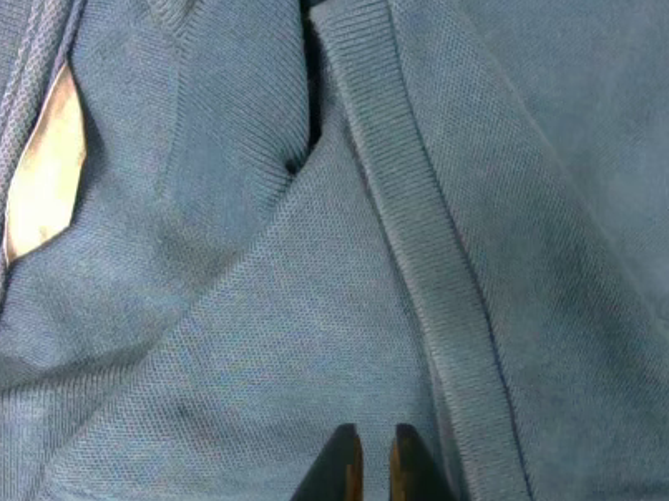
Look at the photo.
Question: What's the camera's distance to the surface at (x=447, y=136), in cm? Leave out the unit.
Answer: 14.6

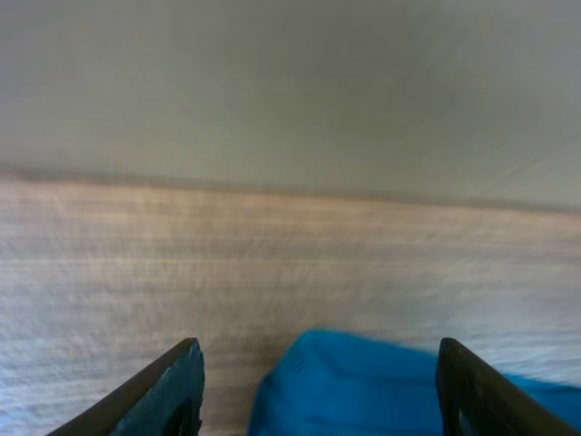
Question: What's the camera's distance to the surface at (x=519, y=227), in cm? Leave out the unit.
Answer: 21.1

